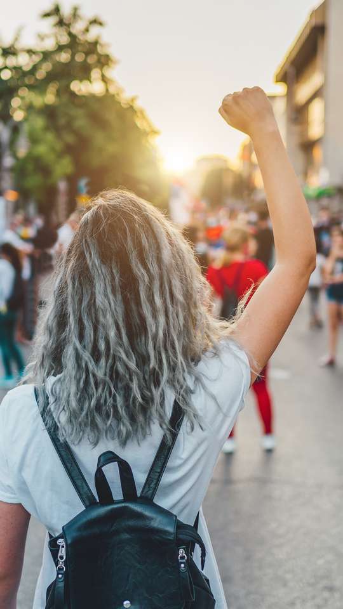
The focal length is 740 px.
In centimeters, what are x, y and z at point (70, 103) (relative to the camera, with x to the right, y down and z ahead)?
(-354, -708, 2592)

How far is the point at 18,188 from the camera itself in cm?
4069

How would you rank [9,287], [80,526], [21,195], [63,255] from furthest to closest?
1. [21,195]
2. [9,287]
3. [63,255]
4. [80,526]

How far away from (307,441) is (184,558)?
5075mm

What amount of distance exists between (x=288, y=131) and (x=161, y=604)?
64.3 m

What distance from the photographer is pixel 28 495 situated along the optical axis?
155 centimetres

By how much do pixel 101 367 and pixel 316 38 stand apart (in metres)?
51.9

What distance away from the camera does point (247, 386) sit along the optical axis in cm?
162

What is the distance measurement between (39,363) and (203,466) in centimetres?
42

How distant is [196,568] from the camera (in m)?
1.45

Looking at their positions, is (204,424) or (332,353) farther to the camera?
(332,353)

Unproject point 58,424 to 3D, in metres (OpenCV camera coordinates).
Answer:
(-0.23, 0.24, 1.48)

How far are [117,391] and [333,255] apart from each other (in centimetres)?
884

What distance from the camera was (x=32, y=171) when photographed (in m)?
39.7

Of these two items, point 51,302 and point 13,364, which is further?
point 13,364

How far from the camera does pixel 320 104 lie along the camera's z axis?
1921 inches

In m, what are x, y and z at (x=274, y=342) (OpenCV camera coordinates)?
(0.23, 0.09, 1.66)

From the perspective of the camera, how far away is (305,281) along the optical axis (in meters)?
1.68

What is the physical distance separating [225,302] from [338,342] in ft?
19.4

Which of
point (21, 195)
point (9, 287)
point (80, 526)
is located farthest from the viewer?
point (21, 195)

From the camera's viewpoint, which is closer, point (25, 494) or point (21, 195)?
point (25, 494)

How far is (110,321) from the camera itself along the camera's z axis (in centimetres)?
150

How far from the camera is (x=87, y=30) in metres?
22.9
